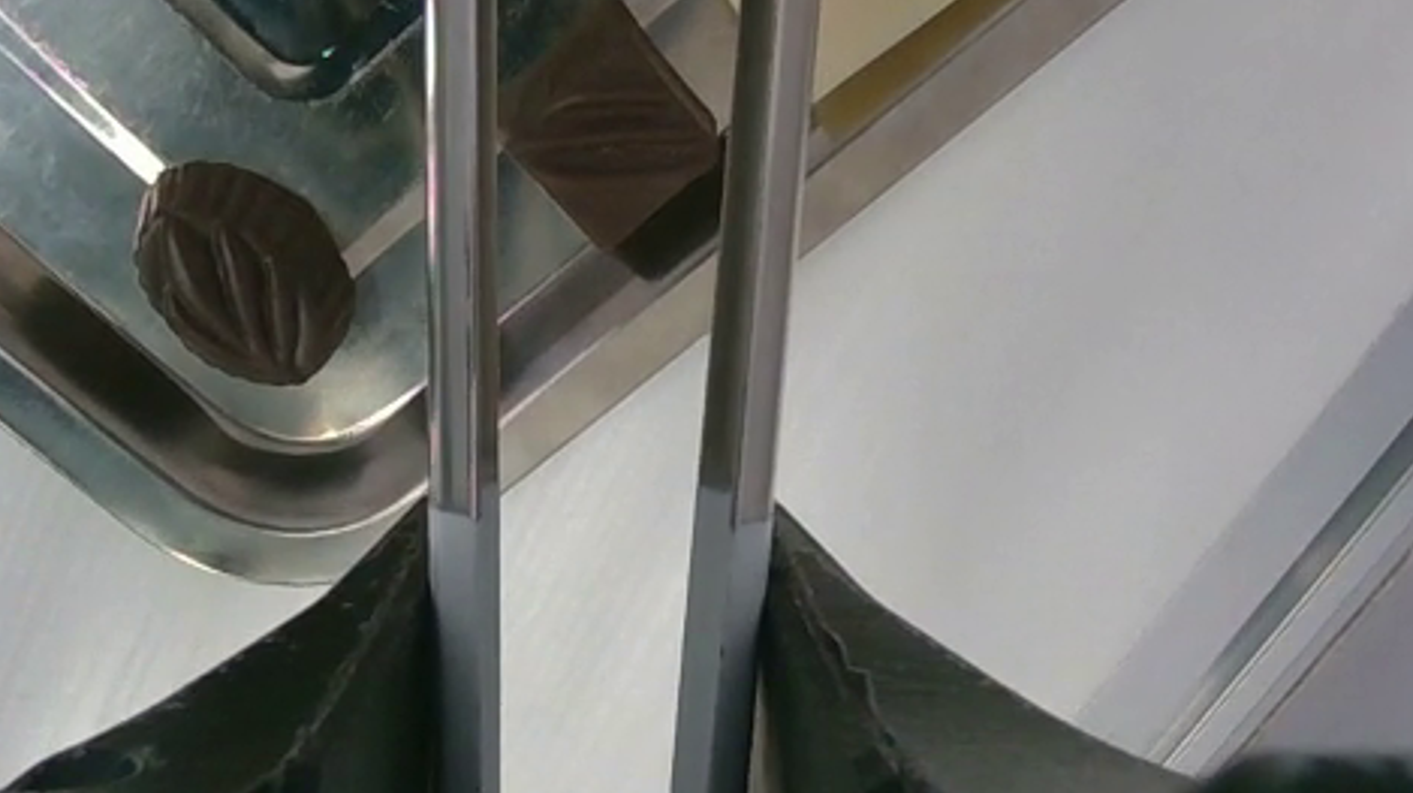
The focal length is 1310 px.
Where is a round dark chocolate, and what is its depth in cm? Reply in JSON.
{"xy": [239, 254], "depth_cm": 18.5}
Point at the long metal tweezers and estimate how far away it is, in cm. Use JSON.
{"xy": [763, 110], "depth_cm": 11.5}
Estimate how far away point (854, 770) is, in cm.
7.6
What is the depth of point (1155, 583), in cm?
25.2
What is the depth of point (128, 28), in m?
0.18
